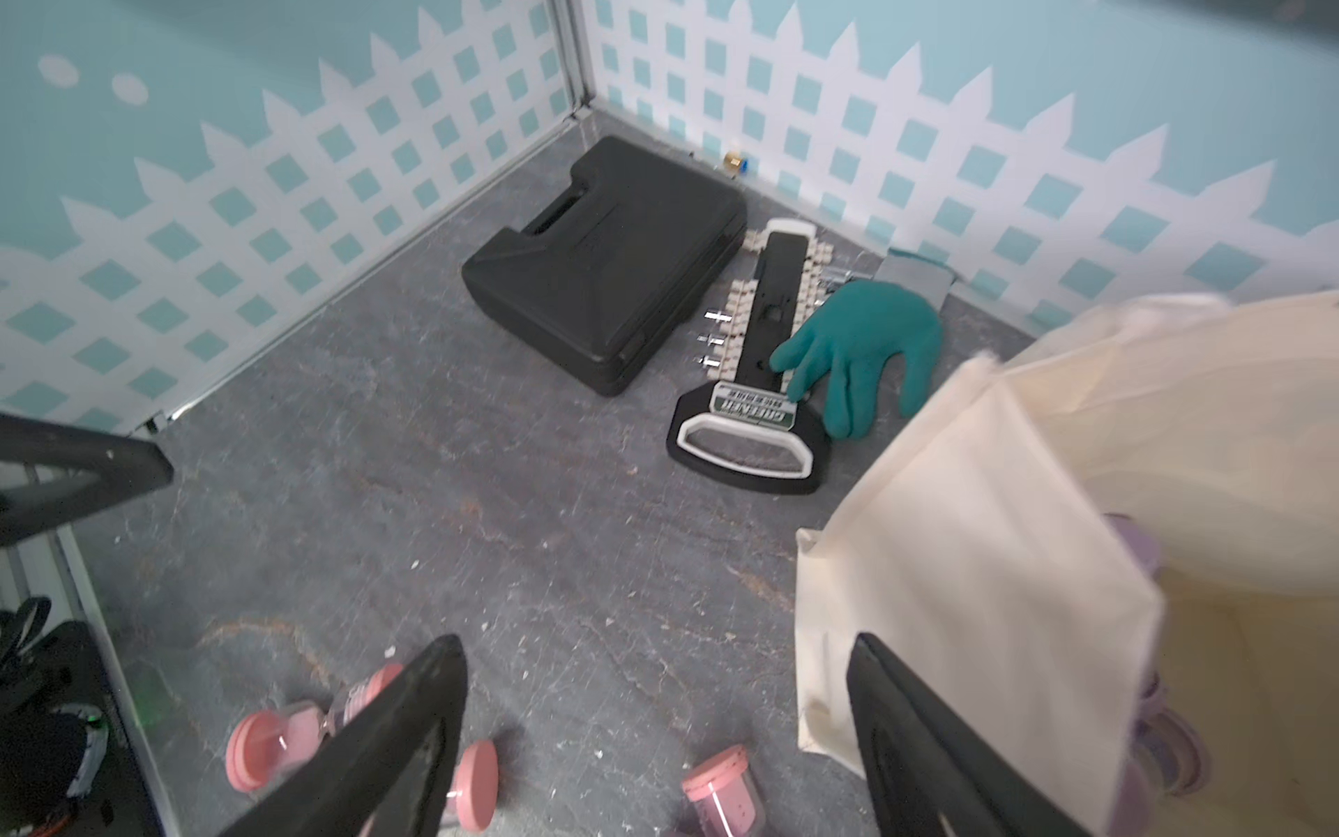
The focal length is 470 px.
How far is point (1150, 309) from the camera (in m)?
0.14
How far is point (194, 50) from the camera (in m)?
0.41
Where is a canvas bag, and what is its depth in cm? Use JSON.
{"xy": [1164, 413], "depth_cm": 18.4}
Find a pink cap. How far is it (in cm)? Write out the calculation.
Pixel: (722, 768)
Endpoints: (684, 792), (747, 755)
Size in the image = sqrt((747 - 684)**2 + (792 - 755)**2) = 73 px
Real size ~ 4.2 cm
Distance from the camera = focal length * real size / size in the image = 470 * 4.2 / 73 = 27.0 cm
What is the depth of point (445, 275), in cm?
53.3
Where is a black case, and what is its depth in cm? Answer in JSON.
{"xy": [588, 283], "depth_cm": 42.1}
